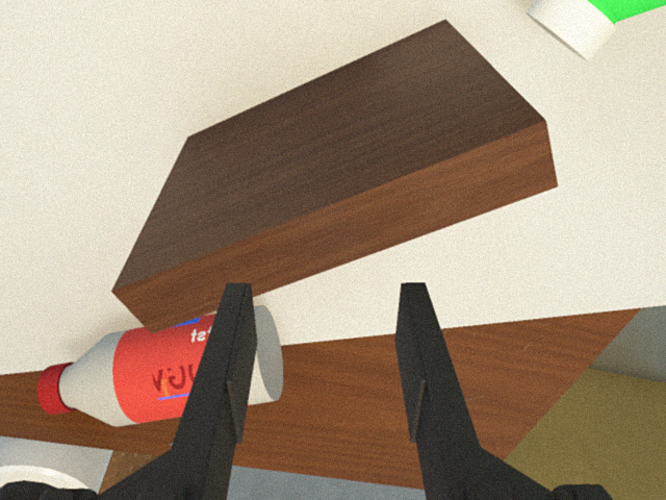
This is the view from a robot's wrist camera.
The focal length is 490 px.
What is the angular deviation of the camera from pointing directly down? 37 degrees
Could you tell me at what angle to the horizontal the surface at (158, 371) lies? 47 degrees
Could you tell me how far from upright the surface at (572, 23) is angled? 67 degrees
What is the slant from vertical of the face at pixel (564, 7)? 45 degrees
